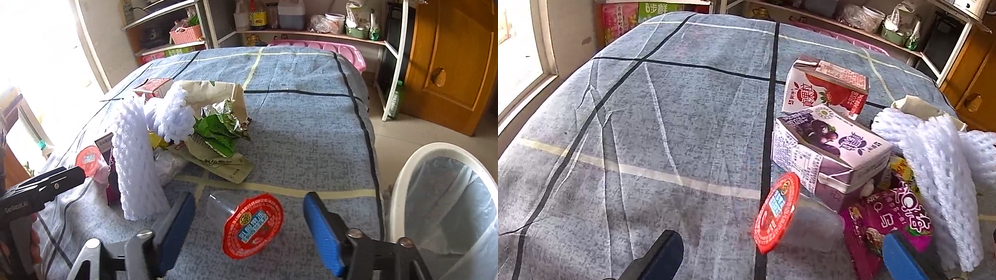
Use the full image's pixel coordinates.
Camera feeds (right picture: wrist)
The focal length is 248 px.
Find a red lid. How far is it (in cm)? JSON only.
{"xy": [778, 213], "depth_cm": 12.3}
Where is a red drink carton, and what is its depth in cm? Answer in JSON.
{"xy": [827, 91], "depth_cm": 20.7}
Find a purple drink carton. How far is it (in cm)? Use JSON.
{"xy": [827, 145], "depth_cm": 14.9}
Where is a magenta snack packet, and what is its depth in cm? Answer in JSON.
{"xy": [883, 225], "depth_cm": 14.1}
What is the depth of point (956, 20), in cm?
94.4
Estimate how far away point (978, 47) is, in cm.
83.7
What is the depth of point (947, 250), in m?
0.136
